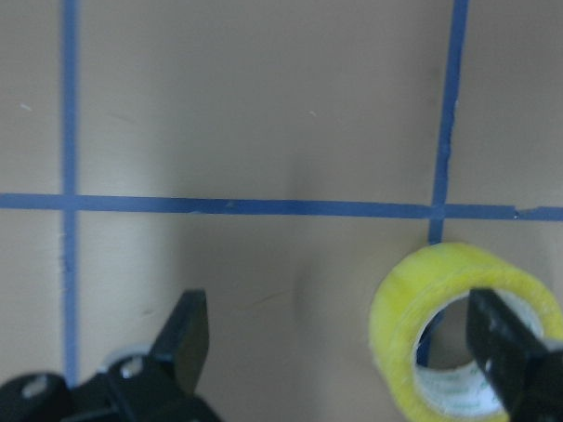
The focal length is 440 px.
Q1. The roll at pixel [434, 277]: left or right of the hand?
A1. Right, that's it.

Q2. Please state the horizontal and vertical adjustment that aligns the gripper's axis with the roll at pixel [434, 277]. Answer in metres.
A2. Shift 0.063 m right and 0.028 m down.

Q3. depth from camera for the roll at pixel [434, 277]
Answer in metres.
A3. Its depth is about 0.256 m.

